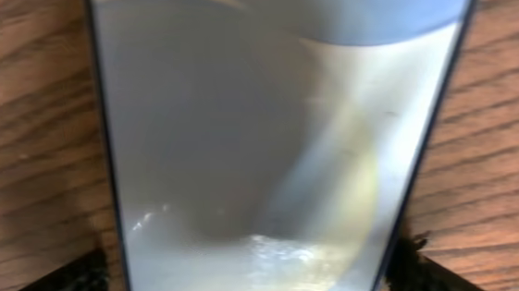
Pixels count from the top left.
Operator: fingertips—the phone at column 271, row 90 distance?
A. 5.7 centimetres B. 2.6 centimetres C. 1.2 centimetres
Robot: A
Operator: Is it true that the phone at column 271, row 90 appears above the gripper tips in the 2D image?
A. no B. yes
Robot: B
